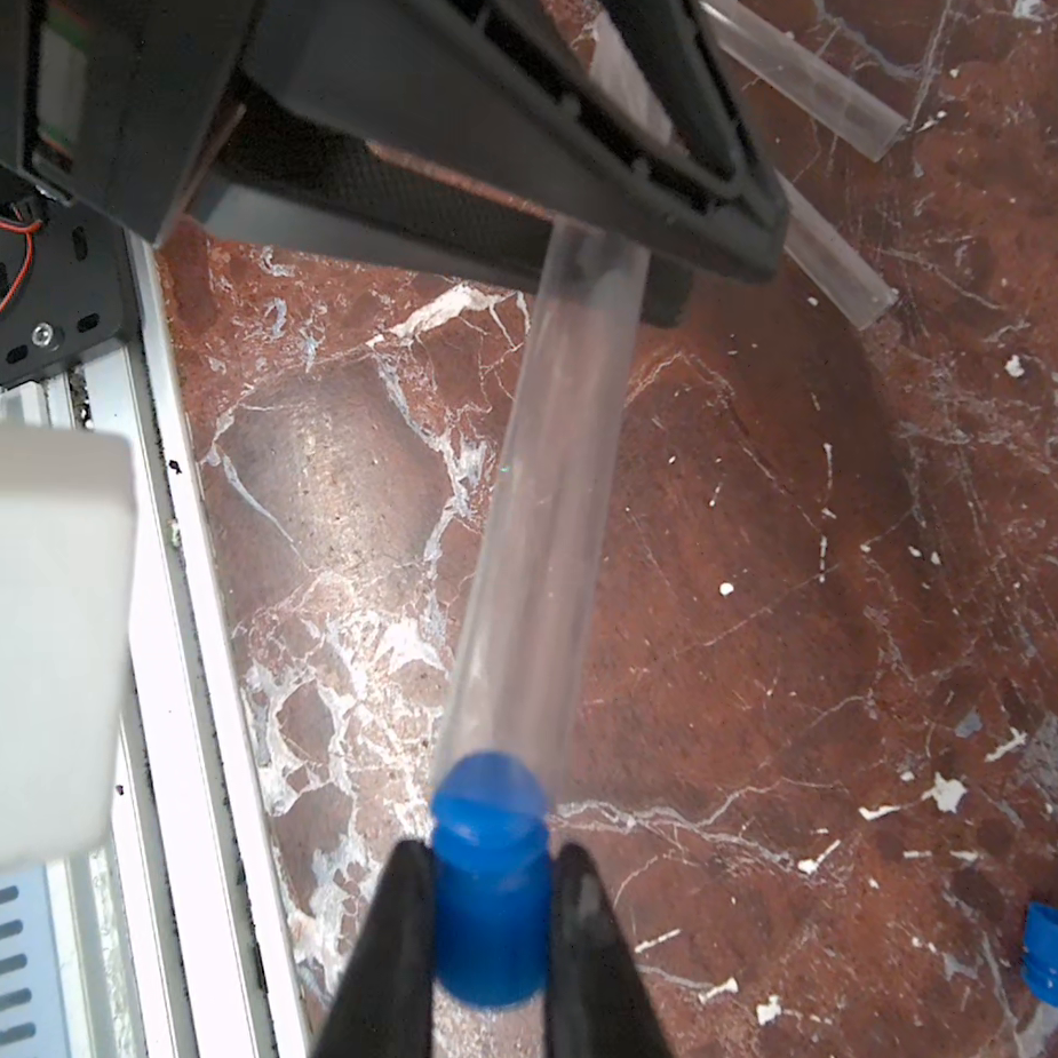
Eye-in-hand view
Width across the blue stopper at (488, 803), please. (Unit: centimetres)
1.3 centimetres
